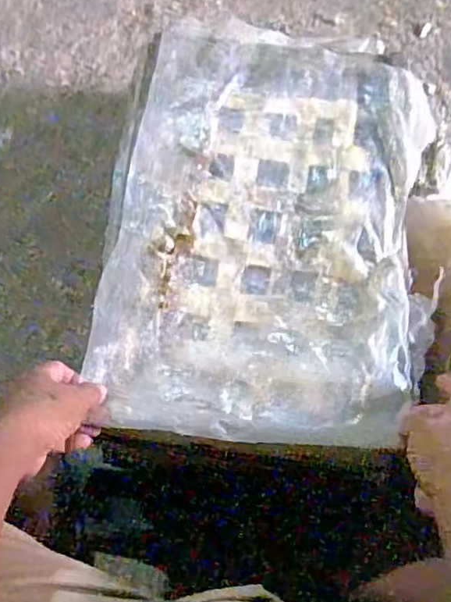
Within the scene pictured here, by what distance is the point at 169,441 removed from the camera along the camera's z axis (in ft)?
2.019

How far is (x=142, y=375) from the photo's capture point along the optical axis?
0.648m

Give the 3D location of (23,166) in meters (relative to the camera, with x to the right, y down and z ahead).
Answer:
(-0.343, -0.226, 1.068)

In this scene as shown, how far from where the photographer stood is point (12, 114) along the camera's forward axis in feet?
3.609

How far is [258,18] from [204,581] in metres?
0.981

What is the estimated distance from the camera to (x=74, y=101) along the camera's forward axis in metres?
1.107

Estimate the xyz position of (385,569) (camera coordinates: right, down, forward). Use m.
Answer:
(0.138, 0.231, 0.516)

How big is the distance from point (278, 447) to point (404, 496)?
13.1 cm

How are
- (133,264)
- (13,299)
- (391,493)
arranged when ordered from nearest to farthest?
(391,493) < (133,264) < (13,299)

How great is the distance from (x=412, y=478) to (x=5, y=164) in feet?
2.776

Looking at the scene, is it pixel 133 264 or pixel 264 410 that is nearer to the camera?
pixel 264 410

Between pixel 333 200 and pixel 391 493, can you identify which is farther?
pixel 333 200

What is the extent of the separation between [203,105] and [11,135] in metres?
0.460

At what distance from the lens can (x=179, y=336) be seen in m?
0.682

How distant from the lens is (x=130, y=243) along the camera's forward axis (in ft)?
2.342

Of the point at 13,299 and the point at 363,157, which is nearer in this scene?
the point at 363,157

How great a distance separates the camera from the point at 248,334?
2.264 ft

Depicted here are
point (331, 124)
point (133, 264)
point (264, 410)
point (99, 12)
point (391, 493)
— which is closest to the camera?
point (391, 493)

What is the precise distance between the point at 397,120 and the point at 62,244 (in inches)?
21.70

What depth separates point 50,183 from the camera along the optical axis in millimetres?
1056

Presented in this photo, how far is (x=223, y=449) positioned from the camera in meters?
0.616

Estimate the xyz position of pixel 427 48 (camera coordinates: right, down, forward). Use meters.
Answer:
(0.367, -0.457, 1.145)

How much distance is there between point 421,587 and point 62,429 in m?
0.337
